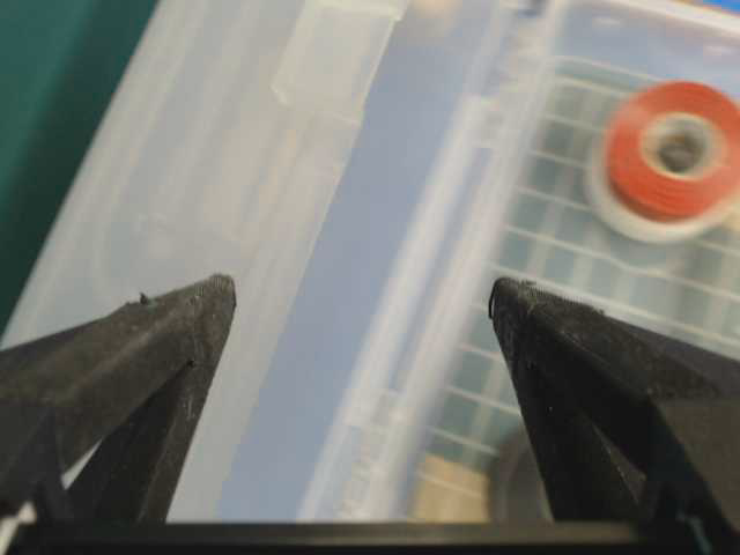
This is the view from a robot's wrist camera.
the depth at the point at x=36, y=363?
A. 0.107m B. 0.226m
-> A. 0.107m
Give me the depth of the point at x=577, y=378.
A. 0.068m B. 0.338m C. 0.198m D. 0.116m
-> D. 0.116m
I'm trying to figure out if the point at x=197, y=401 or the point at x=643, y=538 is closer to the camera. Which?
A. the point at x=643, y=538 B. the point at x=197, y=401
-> A. the point at x=643, y=538
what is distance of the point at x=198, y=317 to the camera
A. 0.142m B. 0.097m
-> A. 0.142m
